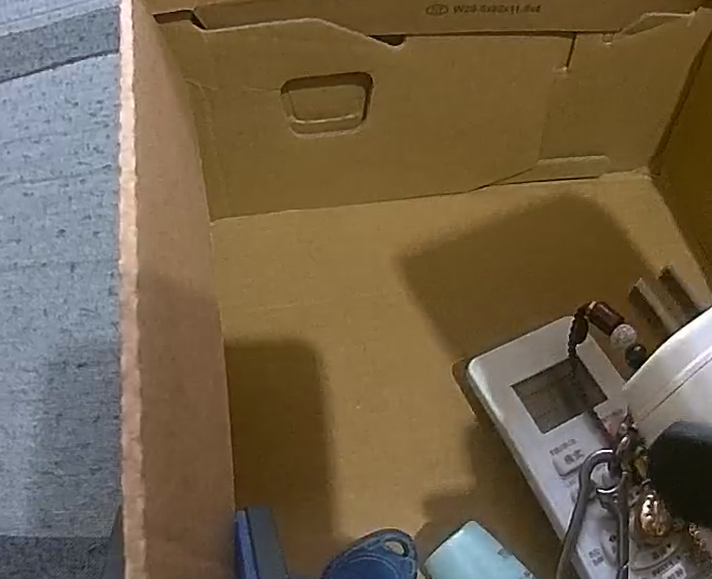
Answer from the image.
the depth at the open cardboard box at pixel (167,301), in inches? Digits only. 5
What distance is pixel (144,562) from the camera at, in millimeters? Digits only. 77
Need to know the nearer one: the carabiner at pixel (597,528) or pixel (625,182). carabiner at pixel (597,528)
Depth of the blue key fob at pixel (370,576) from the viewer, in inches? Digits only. 7
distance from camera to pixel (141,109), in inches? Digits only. 5
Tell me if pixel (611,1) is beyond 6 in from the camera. yes
